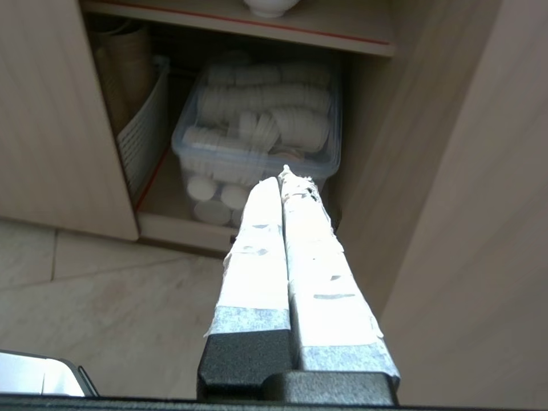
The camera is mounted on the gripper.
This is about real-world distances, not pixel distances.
Q: From pixel x=34, y=346, how far is pixel x=117, y=154? Round it.
A: 17 inches
Q: Tell me how far into the scene pixel x=511, y=198 sits, measured from the camera. Round it.
A: 11 inches
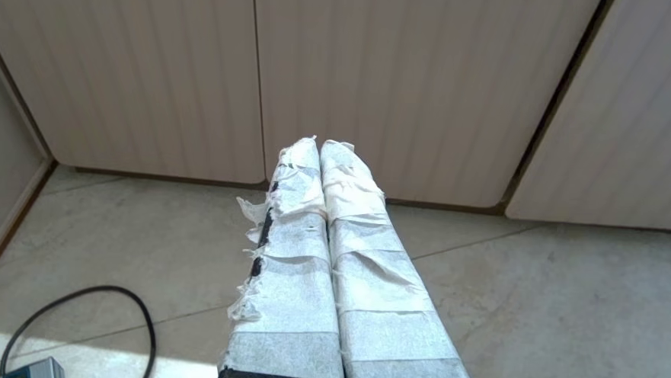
Q: From pixel x=74, y=39, how far is pixel x=220, y=301? Round it.
A: 19 inches
Q: Tell me how far into the scene pixel x=28, y=35 sits, measured from the camera. Round it.
A: 29 inches
